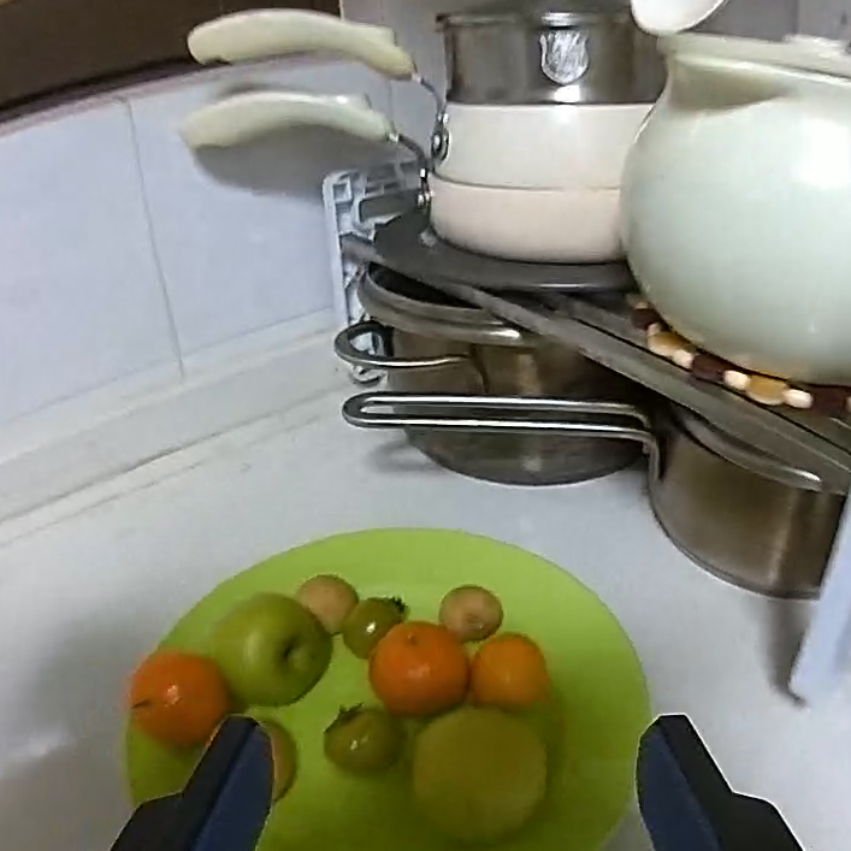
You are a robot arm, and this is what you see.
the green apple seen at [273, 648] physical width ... 4.6 centimeters
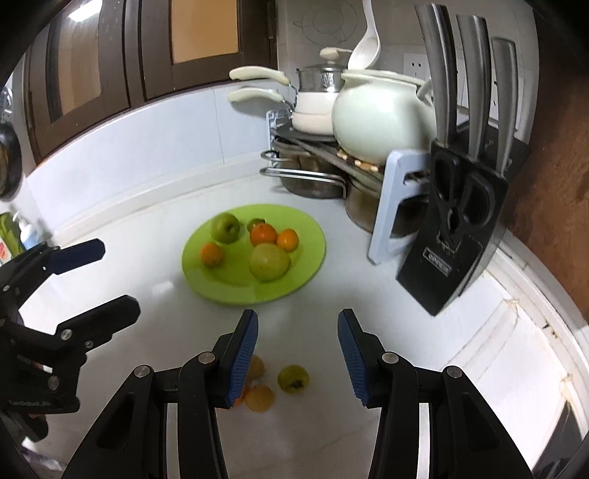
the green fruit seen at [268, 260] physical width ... 4.8 centimeters
